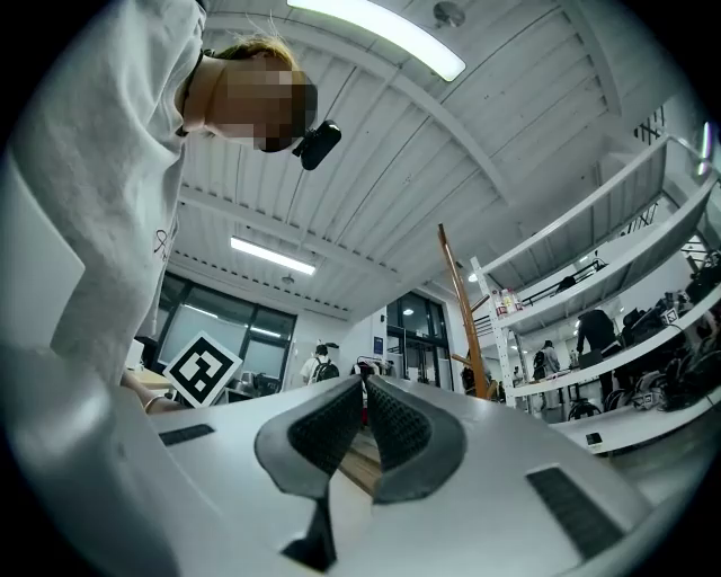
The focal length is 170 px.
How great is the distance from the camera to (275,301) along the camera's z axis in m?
3.379

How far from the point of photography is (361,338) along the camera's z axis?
13.315 ft

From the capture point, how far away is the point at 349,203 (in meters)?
1.795

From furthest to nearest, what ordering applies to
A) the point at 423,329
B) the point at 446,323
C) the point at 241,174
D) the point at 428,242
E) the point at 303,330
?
the point at 446,323 → the point at 423,329 → the point at 303,330 → the point at 428,242 → the point at 241,174

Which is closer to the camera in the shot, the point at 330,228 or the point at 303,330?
the point at 330,228

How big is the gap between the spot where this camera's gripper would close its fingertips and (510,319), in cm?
113.9

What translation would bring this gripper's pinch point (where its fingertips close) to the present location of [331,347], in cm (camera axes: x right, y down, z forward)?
(-61.6, 115.5, 322.8)

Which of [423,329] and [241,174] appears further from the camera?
[423,329]

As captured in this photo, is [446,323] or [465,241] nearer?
[465,241]

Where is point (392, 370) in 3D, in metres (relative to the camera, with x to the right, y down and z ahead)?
(0.713, 1.915, 3.726)

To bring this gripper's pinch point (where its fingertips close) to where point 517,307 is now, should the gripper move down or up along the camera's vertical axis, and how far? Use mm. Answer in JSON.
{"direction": "down", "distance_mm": 61}

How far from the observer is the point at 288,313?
3.704 metres

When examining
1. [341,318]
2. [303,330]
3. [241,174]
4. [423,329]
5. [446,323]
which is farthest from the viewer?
[446,323]

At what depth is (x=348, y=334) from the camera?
3936 millimetres

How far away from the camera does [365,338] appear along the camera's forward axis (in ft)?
13.510

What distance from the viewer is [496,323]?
87.9cm

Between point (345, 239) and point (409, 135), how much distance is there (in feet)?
4.661

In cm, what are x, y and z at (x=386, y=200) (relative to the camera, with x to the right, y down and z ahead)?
(27.3, -98.0, 173.4)

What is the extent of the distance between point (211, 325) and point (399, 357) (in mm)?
4745

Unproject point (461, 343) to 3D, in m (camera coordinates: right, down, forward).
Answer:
(4.062, 2.233, 6.205)

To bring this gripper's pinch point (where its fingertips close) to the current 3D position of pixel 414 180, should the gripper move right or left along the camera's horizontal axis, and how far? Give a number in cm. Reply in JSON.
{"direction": "right", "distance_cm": 53.6}

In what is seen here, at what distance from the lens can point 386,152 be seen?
1.321 m

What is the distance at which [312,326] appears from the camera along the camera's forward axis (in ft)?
11.793

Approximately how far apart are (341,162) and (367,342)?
3.719 meters

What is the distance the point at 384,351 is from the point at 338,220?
3.442 m

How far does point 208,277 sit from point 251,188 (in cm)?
240.3

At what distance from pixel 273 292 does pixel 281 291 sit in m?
0.171
